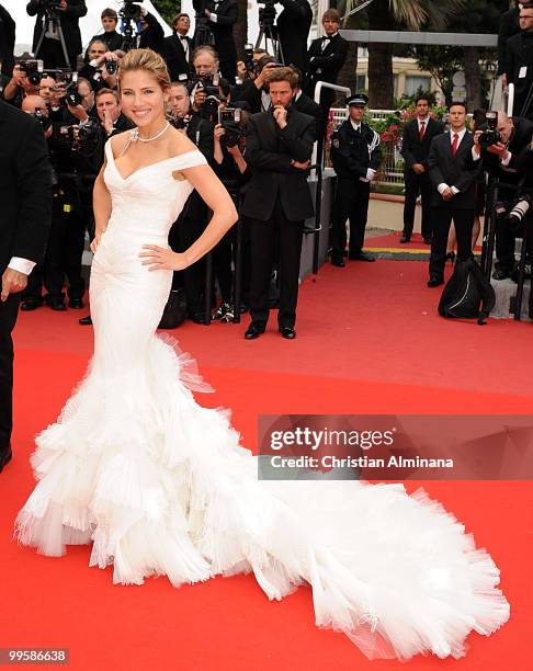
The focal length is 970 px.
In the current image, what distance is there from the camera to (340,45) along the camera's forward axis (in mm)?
11188

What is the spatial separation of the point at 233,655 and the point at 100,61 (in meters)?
7.28

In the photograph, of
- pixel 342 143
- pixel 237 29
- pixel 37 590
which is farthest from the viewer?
pixel 237 29

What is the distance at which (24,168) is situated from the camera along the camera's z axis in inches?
169

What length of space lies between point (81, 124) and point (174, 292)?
5.03 ft

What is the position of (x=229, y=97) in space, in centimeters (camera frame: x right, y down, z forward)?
(-35, -225, 912)

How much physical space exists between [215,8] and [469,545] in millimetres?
8831

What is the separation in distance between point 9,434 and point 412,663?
95.6 inches

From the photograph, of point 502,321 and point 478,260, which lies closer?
point 502,321

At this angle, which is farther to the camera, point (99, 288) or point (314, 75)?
point (314, 75)

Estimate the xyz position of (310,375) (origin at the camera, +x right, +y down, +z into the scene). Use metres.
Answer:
(0.30, 0.27, 6.52)

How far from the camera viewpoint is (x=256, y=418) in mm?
5512

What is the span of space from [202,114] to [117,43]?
341 centimetres

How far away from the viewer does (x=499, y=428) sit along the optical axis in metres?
5.57

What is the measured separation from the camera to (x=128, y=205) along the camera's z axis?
3.61 meters

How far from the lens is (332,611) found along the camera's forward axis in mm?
3166

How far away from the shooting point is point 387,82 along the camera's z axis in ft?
73.5

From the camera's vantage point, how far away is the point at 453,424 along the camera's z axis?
553 centimetres

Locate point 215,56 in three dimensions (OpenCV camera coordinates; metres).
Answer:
(-0.45, -2.47, 8.55)

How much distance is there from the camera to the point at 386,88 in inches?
878

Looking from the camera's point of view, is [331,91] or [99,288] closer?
[99,288]

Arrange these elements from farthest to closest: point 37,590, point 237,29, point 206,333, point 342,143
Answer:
point 237,29, point 342,143, point 206,333, point 37,590

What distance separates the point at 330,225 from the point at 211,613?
28.3 ft
